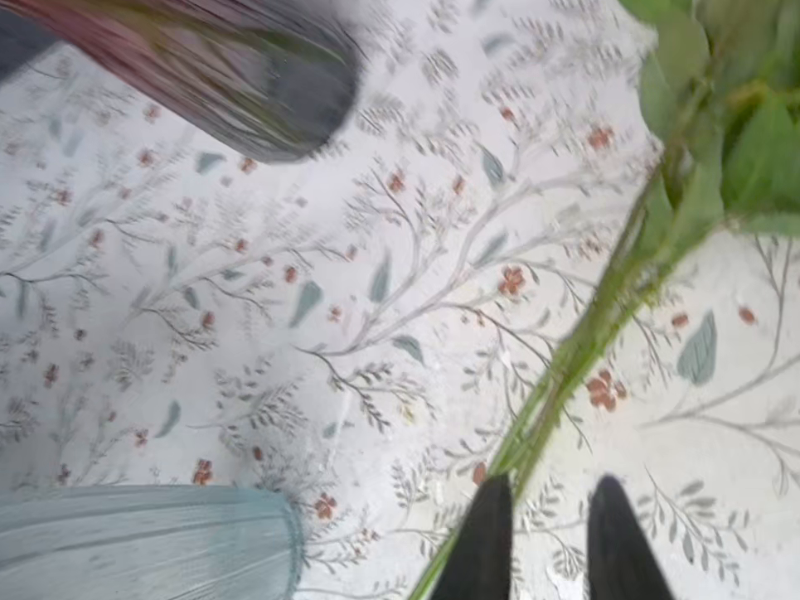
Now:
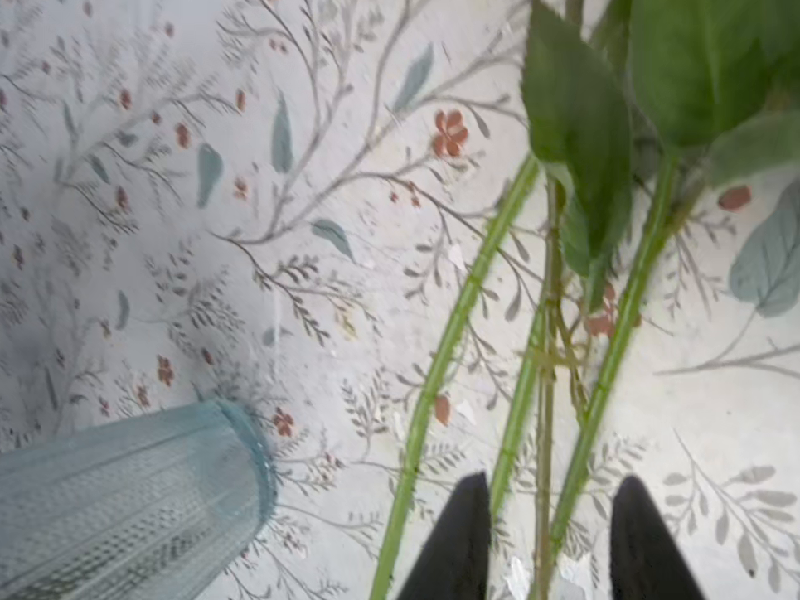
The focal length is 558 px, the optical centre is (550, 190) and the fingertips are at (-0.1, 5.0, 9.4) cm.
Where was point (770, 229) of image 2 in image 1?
[698, 336]
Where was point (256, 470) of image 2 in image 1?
[290, 552]
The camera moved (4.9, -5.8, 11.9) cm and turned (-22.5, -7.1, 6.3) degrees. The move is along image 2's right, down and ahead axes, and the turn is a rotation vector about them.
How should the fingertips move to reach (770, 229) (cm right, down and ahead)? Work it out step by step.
Same point in image 1: (698, 336)
Lens distortion: small, but non-square pixels can throw off triangulation
Estimated depth: about 13.9 cm
Right of the camera = (x - centre x) * depth / focal length = (770 - 550) * 13.9 / 558 = 5.5 cm
Down from the camera = (y - centre y) * depth / focal length = (229 - 190) * 13.9 / 558 = 1.0 cm
Offset = (right, down, depth) - fingertips = (5.5, 1.0, 13.9) - (-0.1, 5.0, 9.4) = (5.6, -4.0, 4.5) cm
If I closed now, would that point be between the fingertips? no
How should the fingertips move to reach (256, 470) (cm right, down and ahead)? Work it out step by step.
Same point in image 1: (290, 552)
Lens distortion: small
Without the rotation = (290, 552) rotated by (22.5, 7.1, -6.3) degrees = (424, 302)
Shift in x = 424 - 256 = 168 px
Pixels from centre = 424 - 550 = -126 px
Depth = (focal length * move right - pixels from centre * move ahead) / shift = (558 * 4.9 - (-126) * 11.9) / 168 = (2734.2 - (-1499.4)) / 168 = 4233.6 / 168 = 25.2 cm
Right of the camera: about -13.3 cm
Down from the camera: about 11.9 cm
Offset = (right, down, depth) - fingertips = (-13.3, 11.9, 25.2) - (-0.1, 5.0, 9.4) = (-13.2, 6.9, 15.8) cm
If I closed now, would that point be between the fingertips? no
